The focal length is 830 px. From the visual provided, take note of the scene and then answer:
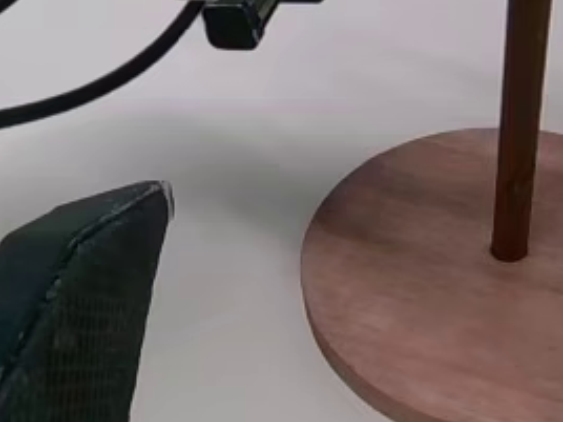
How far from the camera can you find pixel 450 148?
31.5 centimetres

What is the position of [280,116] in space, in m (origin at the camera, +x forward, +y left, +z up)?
(0.362, 0.000, 0.042)

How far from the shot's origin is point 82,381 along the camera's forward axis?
0.078 m

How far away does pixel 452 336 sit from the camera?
0.251 meters

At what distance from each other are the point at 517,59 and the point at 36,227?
16.6cm

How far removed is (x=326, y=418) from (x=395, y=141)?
132mm

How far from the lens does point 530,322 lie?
250 millimetres

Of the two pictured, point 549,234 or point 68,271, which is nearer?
point 68,271

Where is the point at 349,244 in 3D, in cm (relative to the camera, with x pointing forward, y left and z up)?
(28.4, -2.4, -1.1)

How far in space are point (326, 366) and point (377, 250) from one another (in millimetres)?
42

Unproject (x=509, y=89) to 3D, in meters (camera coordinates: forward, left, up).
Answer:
(0.226, -0.064, 0.034)

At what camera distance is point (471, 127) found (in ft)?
1.138

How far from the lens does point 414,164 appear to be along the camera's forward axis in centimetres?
31.0

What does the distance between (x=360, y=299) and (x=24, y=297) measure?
0.201 m

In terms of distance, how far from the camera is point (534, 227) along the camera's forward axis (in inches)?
10.92

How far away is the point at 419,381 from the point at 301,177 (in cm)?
11.6

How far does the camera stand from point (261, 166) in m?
0.341

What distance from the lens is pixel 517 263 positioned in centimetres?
26.7

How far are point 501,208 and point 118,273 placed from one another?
187 mm
